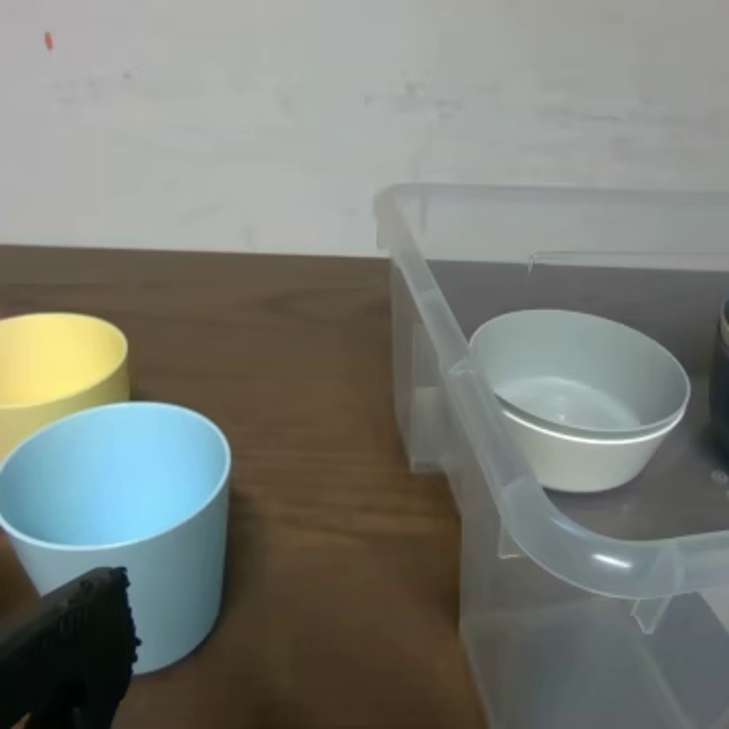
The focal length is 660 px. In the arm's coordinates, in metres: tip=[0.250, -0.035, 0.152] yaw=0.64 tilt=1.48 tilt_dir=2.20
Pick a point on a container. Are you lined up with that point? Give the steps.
Container: pixel (616, 576)
Spot straight below the gripper: below the picture
Error right in the picture ~ 0.047 m
Error up in the picture ~ 0.040 m
Picture right, in the arm's axes = (cos(yaw), sin(yaw)) = (cos(0.64), sin(0.64)) = (0.802, 0.597)
Picture up, in the arm's axes = (-sin(yaw), cos(yaw)) = (-0.597, 0.802)
Move = error right * picture right + error up * picture up = 0.047 * (0.802, 0.597) + 0.040 * (-0.597, 0.802) = (0.014, 0.060) m
New position = tip + move = (0.250, -0.035) + (0.014, 0.060) = (0.264, 0.025) m
Length of the move = sqrt(0.014**2 + 0.060**2) = 0.062 m
Lined up (within 0.02 m)? 0.062 >= 0.02, so no
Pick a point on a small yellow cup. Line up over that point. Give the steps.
Small yellow cup: pixel (31, 367)
Spot straight below the gripper: below the picture
Error right in the picture ~ -0.183 m
Error up in the picture ~ 0.203 m
Picture right, in the arm's axes = (cos(yaw), sin(yaw)) = (cos(0.64), sin(0.64)) = (0.802, 0.597)
Picture up, in the arm's axes = (-sin(yaw), cos(yaw)) = (-0.597, 0.802)
Move = error right * picture right + error up * picture up = -0.183 * (0.802, 0.597) + 0.203 * (-0.597, 0.802) = (-0.268, 0.054) m
New position = tip + move = (0.250, -0.035) + (-0.268, 0.054) = (-0.018, 0.019) m
Length of the move = sqrt((-0.268)**2 + 0.054**2) = 0.273 m
Already lined up (within 0.02 m)? 0.273 >= 0.02, so no
